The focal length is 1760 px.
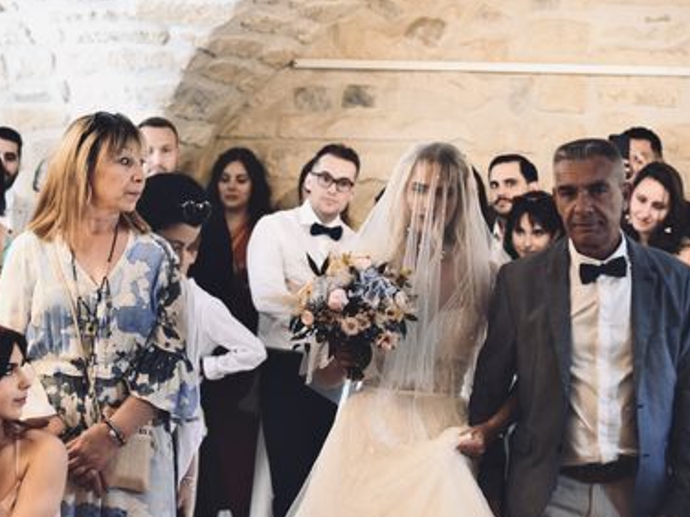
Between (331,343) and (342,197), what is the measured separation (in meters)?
2.01

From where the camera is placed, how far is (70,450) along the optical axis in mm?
4329

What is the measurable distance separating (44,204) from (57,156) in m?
0.13

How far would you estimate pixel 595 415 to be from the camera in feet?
14.7

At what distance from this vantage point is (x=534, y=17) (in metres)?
8.27

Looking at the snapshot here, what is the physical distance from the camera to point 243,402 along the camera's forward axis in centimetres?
696

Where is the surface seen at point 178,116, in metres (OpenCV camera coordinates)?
(-0.75, -0.64, 7.96)

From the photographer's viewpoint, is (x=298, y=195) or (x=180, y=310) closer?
(x=180, y=310)

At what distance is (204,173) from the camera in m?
8.39

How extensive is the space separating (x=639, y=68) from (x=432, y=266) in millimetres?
3456

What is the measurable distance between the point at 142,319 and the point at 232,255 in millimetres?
2742

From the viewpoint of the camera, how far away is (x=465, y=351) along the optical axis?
16.2ft

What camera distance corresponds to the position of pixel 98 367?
440 cm

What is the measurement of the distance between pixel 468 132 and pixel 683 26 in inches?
44.0

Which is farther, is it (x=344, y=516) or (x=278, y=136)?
(x=278, y=136)

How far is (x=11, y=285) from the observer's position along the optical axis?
4418 millimetres

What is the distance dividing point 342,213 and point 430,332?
2582mm

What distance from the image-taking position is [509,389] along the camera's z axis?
4.67 meters

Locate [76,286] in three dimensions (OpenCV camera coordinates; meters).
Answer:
(-0.66, 0.07, 4.39)

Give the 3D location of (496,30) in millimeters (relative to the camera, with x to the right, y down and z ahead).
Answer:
(720, -1087, 8329)

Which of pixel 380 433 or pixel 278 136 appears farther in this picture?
pixel 278 136
